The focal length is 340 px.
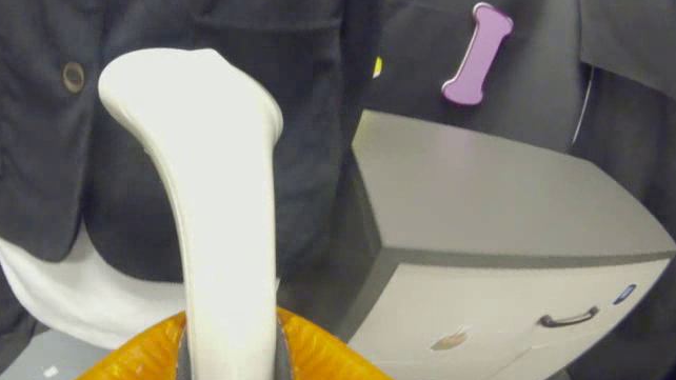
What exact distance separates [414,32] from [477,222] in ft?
2.013

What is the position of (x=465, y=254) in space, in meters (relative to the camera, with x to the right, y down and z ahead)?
(0.086, 0.047, 0.206)

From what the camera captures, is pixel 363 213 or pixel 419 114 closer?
pixel 363 213

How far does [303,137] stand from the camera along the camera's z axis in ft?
0.793

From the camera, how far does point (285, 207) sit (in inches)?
9.94

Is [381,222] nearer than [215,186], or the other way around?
[215,186]

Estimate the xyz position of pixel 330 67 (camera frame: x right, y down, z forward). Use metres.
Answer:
(-0.002, -0.099, 0.229)

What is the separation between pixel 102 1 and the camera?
155mm

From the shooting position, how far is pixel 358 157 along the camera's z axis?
0.991ft

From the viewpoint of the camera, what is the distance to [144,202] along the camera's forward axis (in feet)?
0.763

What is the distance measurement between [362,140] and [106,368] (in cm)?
31.6

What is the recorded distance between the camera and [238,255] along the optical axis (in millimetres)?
119

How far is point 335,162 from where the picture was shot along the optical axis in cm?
26.0

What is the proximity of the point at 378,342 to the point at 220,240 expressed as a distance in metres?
0.197

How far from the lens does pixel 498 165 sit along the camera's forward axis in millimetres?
365

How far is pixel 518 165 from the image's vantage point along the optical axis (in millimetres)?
387

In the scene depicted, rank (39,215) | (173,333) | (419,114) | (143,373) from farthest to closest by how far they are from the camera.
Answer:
(419,114)
(39,215)
(173,333)
(143,373)

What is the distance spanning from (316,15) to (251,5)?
1.85 inches

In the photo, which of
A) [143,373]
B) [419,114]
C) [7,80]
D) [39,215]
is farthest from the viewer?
[419,114]

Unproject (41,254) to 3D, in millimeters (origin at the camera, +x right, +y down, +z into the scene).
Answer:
(-278, 79, 229)

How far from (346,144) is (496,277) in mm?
173

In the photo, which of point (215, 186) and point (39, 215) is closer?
point (215, 186)

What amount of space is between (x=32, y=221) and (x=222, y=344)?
0.860 feet
